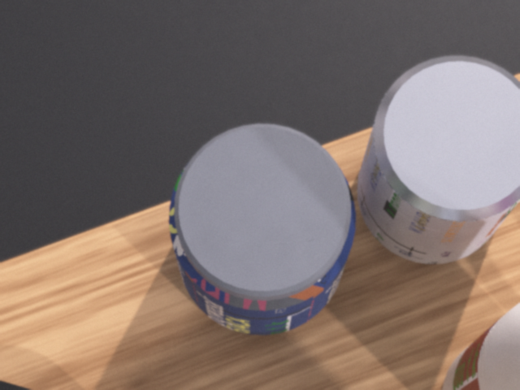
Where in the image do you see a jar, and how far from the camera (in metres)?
[262,228], 0.619 metres

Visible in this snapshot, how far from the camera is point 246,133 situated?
0.628 meters

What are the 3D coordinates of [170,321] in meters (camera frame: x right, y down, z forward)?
(-0.044, 0.062, 0.717)

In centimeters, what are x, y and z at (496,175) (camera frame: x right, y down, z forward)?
(10.1, -0.8, 62.1)

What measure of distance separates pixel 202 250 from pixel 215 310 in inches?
2.47

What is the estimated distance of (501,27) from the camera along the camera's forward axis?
1451mm

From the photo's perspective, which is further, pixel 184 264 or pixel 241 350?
pixel 241 350

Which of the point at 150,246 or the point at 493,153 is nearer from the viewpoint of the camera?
the point at 493,153

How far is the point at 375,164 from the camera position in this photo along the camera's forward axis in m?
0.634

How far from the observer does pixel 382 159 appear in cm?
62.4

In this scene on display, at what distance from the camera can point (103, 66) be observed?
1440 millimetres

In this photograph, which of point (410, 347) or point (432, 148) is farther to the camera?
point (410, 347)

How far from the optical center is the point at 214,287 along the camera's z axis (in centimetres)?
63.0

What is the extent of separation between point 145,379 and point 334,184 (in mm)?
155

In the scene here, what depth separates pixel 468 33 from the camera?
57.05 inches

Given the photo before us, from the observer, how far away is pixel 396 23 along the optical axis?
1451 mm

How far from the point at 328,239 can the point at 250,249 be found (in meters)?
0.033
